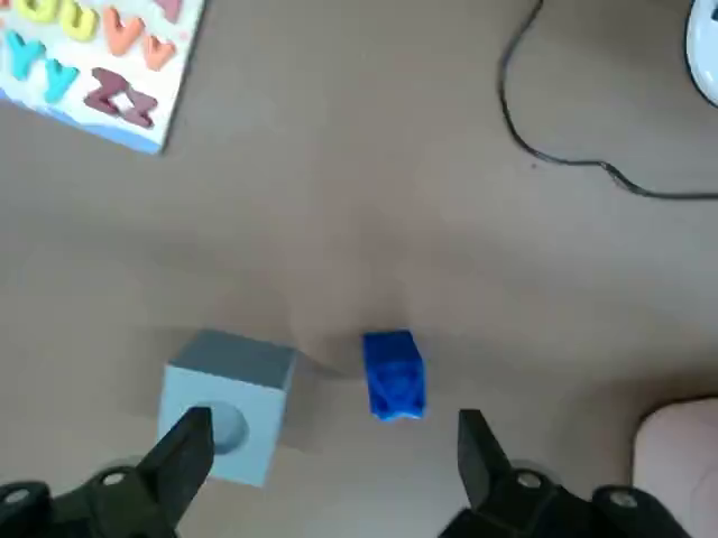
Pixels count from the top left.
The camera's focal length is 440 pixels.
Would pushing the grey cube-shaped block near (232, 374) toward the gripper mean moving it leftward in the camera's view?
no
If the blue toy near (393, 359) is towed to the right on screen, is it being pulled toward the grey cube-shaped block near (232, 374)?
no
